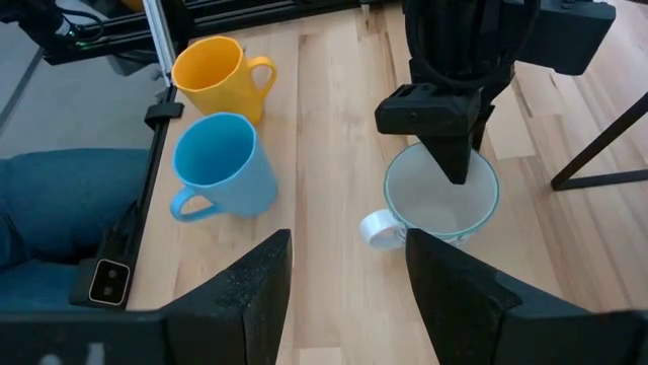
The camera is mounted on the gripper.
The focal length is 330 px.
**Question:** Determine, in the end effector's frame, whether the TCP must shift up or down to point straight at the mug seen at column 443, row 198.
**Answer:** Down

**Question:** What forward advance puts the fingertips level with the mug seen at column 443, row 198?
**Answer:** Approximately 174 mm

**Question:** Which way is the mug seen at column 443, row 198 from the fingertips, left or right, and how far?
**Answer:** 98 mm right

